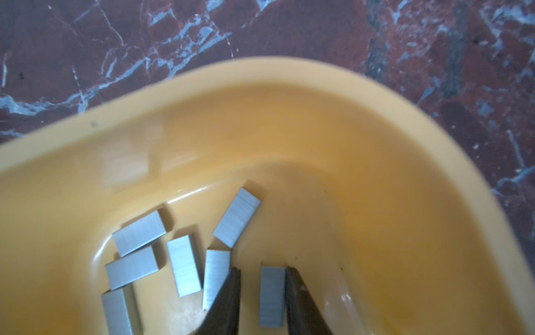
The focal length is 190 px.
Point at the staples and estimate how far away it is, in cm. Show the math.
Location: (237, 217)
Edge pixels: (222, 241), (251, 194)
Size in the image = √((251 − 222)² + (241 − 194)²) = 55 px
True size ≈ 2.7 cm
Distance from the camera = focal length × true size / size in the image = 190 × 2.7 / 55 = 9.3 cm
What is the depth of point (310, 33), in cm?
10.9
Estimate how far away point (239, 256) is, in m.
0.099
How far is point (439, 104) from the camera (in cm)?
10.3
